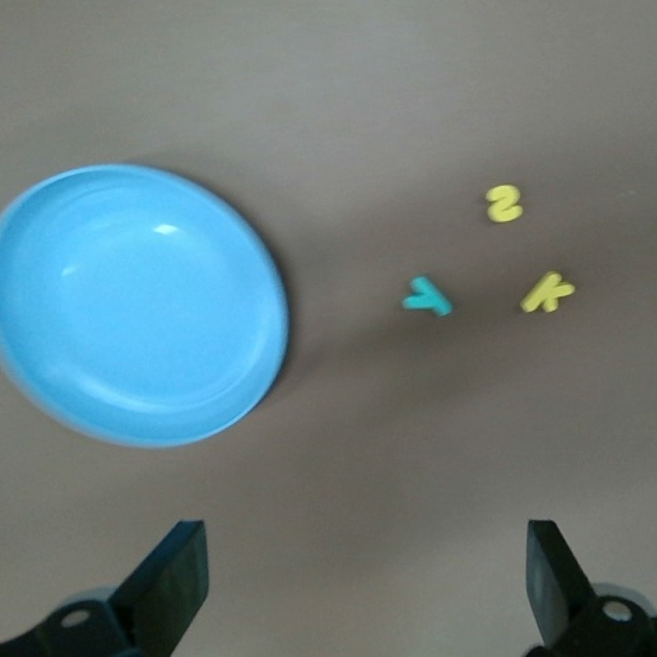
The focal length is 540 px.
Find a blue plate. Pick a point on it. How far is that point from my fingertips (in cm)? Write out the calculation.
Where the fingertips would meet: at (368, 532), depth ~ 16.4 cm
Blue plate: at (133, 301), depth ~ 37.7 cm
Forward = object depth - fingertip depth = 37.7 - 16.4 = 21.3 cm
Right of the fingertips ~ -17.8 cm
Down from the fingertips ~ -8.1 cm
Total distance = sqrt(forward**2 + right**2 + down**2) = sqrt(21.3**2 + (-17.8)**2 + (-8.1)**2) = 28.9 cm
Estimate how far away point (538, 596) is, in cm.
13.6
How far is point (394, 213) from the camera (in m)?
0.375
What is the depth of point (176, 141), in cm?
35.4
